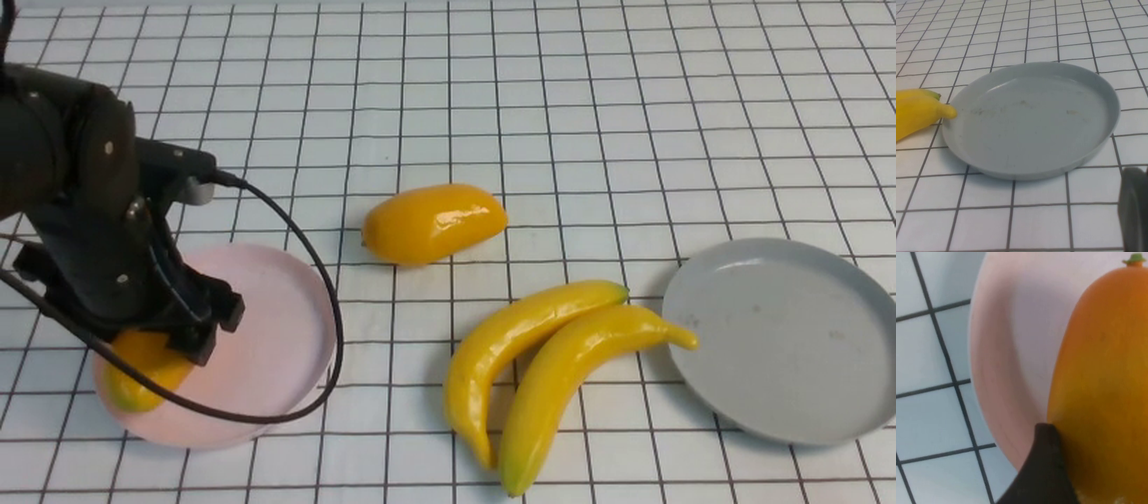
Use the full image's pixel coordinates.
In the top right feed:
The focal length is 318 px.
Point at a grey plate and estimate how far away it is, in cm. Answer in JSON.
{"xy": [1030, 119], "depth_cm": 35.7}
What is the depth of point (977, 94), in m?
0.40
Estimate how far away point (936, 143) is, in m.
0.36
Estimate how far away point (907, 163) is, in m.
0.34
